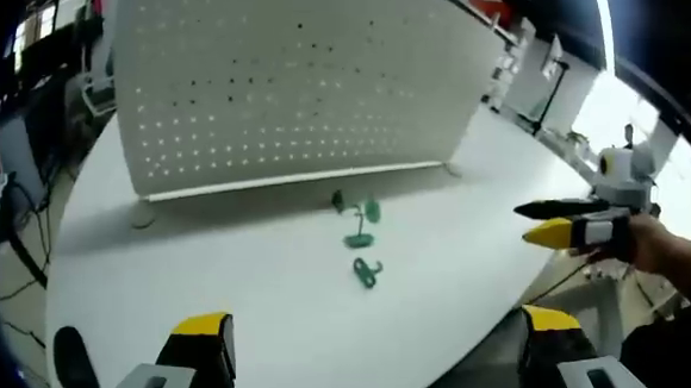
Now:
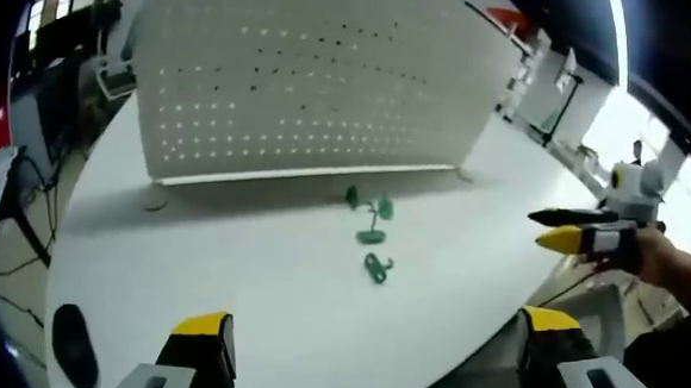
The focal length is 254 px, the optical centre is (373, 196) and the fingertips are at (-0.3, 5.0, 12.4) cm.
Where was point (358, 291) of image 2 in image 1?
[348, 296]
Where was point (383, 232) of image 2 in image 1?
[370, 235]
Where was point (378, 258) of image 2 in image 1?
[366, 262]
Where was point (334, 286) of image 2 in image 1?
[323, 293]
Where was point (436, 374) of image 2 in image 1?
[434, 374]
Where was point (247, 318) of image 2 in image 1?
[243, 326]
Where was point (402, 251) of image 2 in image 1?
[390, 253]
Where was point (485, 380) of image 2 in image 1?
[485, 376]
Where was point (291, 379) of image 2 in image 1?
[288, 386]
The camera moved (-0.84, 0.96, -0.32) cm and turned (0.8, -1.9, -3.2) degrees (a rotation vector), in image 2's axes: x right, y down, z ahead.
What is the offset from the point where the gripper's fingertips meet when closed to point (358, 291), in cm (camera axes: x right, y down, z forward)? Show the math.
In image 1: (348, 296)
Lens distortion: small
With the camera's turn undone = (348, 296) rotated by (-0.8, 1.9, 3.2) degrees = (351, 298)
Parallax in x = 351 - 358 = -7 px, too small to triangulate
Depth ~ 29.8 cm
Right of the camera ~ -2.0 cm
Down from the camera ~ 11.7 cm
From the fingertips = (right, down, depth) - fingertips = (-2.0, 11.7, 29.8) - (-0.3, 5.0, 12.4) = (-1.7, 6.7, 17.4) cm
Between the fingers? no
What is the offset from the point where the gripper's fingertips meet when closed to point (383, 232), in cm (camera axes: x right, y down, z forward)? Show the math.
In image 1: (370, 235)
Lens distortion: small
With the camera's turn undone = (370, 235) rotated by (-0.8, 1.9, 3.2) degrees = (376, 239)
Parallax in x = 376 - 383 = -7 px, too small to triangulate
Depth ~ 38.5 cm
Right of the camera = (x - centre x) * depth / focal length = (383 - 373) * 38.5 / 254 = 1.5 cm
Down from the camera = (y - centre y) * depth / focal length = (232 - 196) * 38.5 / 254 = 5.5 cm
From the fingertips = (right, down, depth) - fingertips = (1.5, 5.5, 38.5) - (-0.3, 5.0, 12.4) = (1.8, 0.5, 26.1) cm
Between the fingers? no
